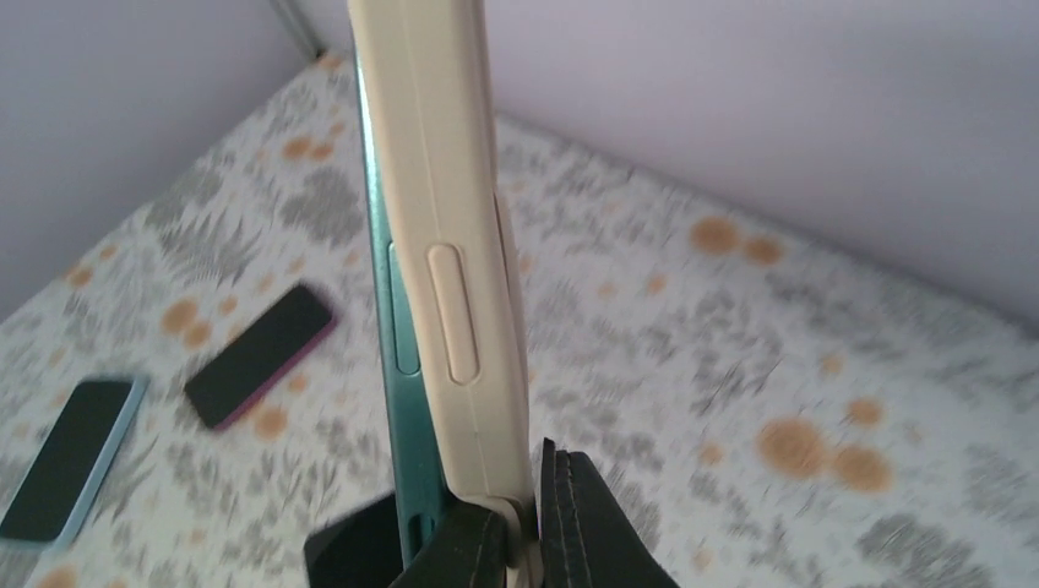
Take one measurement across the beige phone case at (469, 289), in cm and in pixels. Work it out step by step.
Actual size: about 1.3 cm
Opposite edges: (408, 297), (517, 283)
Apparent size = sqrt((517 - 408)^2 + (297 - 283)^2) = 110 px
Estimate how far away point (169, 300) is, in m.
0.551
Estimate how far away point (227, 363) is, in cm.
48.1
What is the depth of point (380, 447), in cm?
41.2
